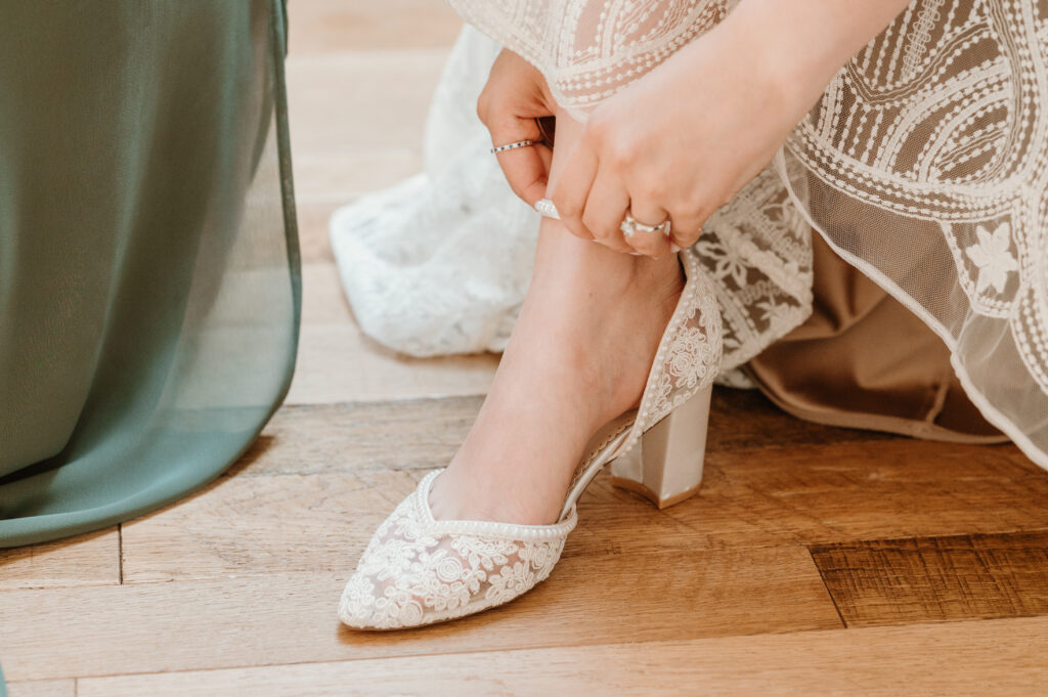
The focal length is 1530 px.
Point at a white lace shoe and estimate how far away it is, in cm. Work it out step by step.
Position in the image: (527, 554)
Endpoints: (351, 625), (718, 361)
Apparent size = sqrt((718 - 351)**2 + (625 - 361)**2) = 452 px
True size ~ 23.0 cm
Depth = focal length * true size / apparent size = 1530 * 23.0 / 452 = 77.9 cm
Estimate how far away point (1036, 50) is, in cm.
69.7
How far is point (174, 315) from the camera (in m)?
0.870
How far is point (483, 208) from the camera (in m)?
1.056
